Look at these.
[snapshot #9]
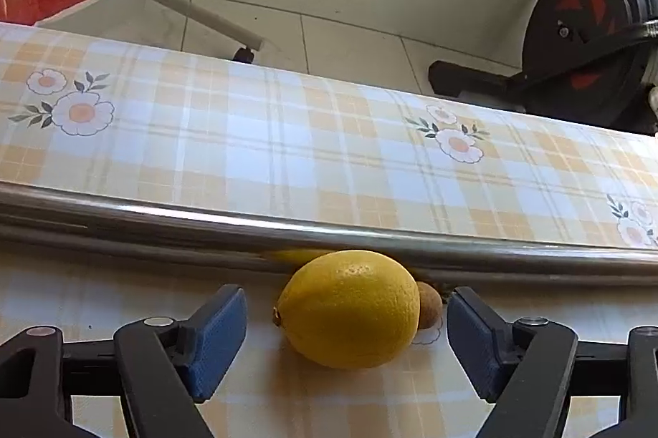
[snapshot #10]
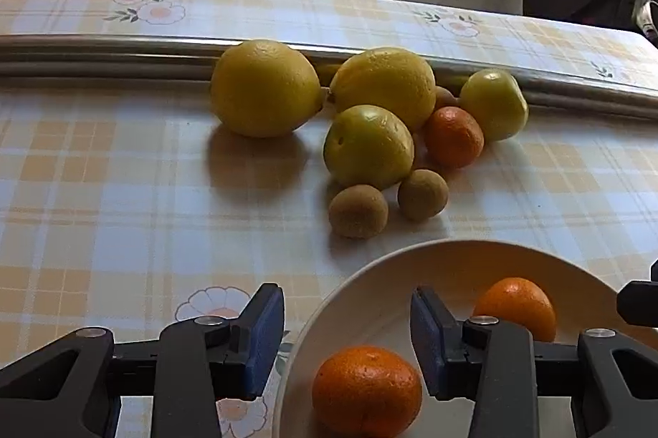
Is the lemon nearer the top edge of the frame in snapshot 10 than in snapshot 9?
yes
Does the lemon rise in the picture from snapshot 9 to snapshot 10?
yes
